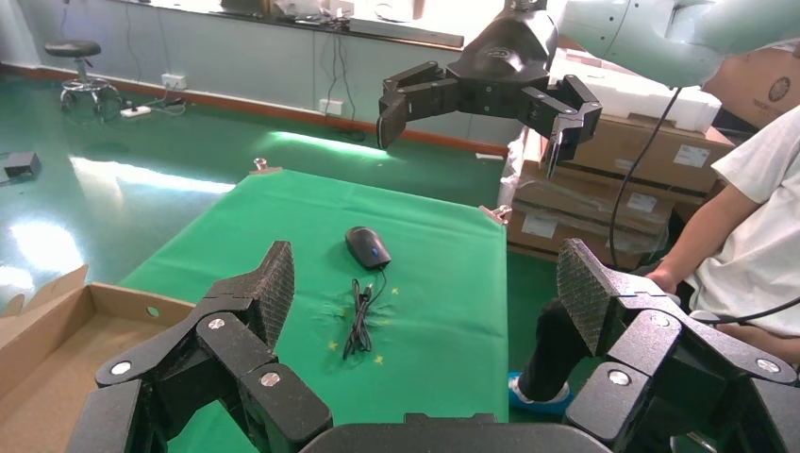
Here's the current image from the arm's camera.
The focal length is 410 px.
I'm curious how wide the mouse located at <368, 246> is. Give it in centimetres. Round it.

6 cm

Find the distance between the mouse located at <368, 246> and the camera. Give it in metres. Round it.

0.73 m

